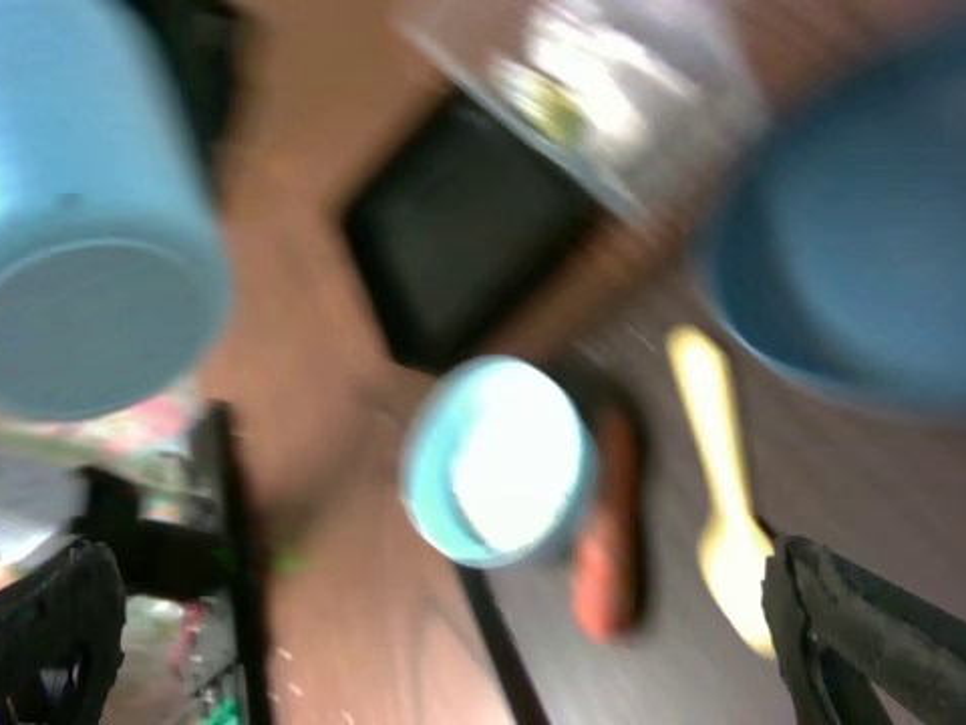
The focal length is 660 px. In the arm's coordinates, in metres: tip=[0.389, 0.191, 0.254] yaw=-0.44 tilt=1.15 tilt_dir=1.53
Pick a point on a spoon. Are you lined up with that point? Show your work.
Spoon: pixel (733, 546)
Spot straight below the gripper: (855, 715)
Error right in the image ≈ -0.030 m
Error up in the image ≈ 0.072 m
Image right, in the arm's axes = (cos(yaw), sin(yaw)) = (cos(-0.44), sin(-0.44)) = (0.905, -0.426)
Image up, in the arm's axes = (-sin(yaw), cos(yaw)) = (0.426, 0.905)
Move = error right × image right + error up × image up = -0.030 × (0.905, -0.426) + 0.072 × (0.426, 0.905) = (0.004, 0.078) m
Target = tip + move = (0.389, 0.191) + (0.004, 0.078) = (0.393, 0.269) m
Distance to move = √(0.004² + 0.078²) = 0.078 m
Lined up (within 0.02 m)? 0.078 ≥ 0.02, so no
